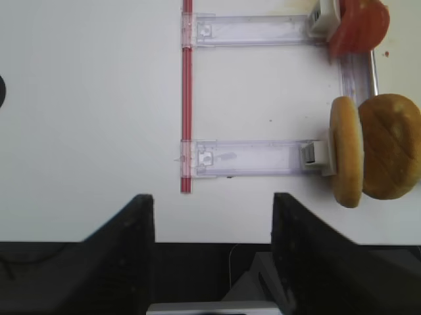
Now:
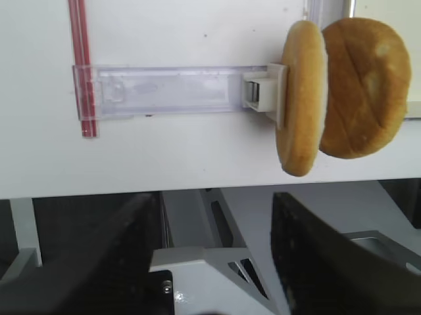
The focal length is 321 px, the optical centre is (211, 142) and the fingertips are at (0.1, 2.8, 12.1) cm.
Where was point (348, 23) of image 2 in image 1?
[372, 99]
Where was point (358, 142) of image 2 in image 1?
[398, 176]
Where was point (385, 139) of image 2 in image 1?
[417, 168]
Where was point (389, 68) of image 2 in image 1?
[405, 116]
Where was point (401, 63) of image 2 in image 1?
[413, 112]
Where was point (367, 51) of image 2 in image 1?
[388, 111]
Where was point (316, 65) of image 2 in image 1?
[352, 119]
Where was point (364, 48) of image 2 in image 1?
[386, 110]
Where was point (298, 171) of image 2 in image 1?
[350, 200]
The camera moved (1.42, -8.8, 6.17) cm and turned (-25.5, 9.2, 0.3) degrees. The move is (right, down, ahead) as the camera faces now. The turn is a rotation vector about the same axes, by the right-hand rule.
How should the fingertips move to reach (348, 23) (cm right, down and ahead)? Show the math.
In image 1: (372, 99)
Lens distortion: small
Corrected for the turn = (372, 99) rotated by (25.5, -9.2, -0.3) degrees = (332, -59)
Disparity in y = -59 - 23 = -82 px
Pixels from centre = -59 - 142 = -201 px
Depth = (focal length * move down - pixels from centre * move ahead) / disparity = (321 * (-8.8) - (-201) * 6.17) / (-82) = (-2824.8 - (-1240.17)) / (-82) = -1584.63 / (-82) = 19.3 cm
Right of the camera = (x - centre x) * depth / focal length = (348 - 211) * 19.3 / 321 = 8.2 cm
Down from the camera = (y - centre y) * depth / focal length = (23 - 142) * 19.3 / 321 = -7.2 cm
Offset = (right, down, depth) - fingertips = (8.2, -7.2, 19.3) - (0.1, 2.8, 12.1) = (8.1, -10.0, 7.2) cm
Between the fingers? no
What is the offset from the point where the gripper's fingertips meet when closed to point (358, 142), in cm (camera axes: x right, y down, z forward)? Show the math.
In image 1: (398, 176)
Lens distortion: small
Corrected for the turn = (398, 176) rotated by (25.5, -9.2, -0.3) degrees = (341, 31)
Disparity in y = 31 - 142 = -111 px
Pixels from centre = 31 - 142 = -111 px
Depth = (focal length * move down - pixels from centre * move ahead) / disparity = (321 * (-8.8) - (-111) * 6.17) / (-111) = (-2824.8 - (-684.87)) / (-111) = -2139.93 / (-111) = 19.3 cm
Right of the camera = (x - centre x) * depth / focal length = (358 - 211) * 19.3 / 321 = 8.8 cm
Down from the camera = (y - centre y) * depth / focal length = (142 - 142) * 19.3 / 321 = 0.0 cm
Offset = (right, down, depth) - fingertips = (8.8, 0.0, 19.3) - (0.1, 2.8, 12.1) = (8.7, -2.8, 7.2) cm
Between the fingers? no
